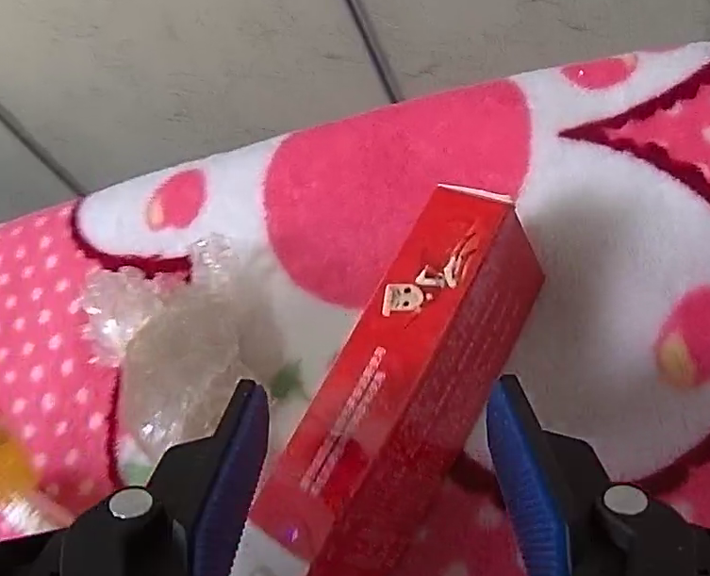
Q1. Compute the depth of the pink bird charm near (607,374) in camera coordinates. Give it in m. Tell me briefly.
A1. No pink bird charm in view, so I can't say.

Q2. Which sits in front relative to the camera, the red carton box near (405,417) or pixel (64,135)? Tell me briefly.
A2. The red carton box near (405,417) is closer.

